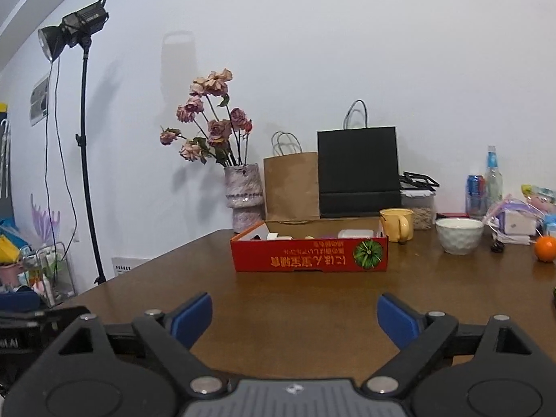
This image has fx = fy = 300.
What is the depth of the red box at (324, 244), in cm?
61.7
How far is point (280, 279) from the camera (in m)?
0.583
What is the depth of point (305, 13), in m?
0.923
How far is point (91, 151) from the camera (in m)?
1.355
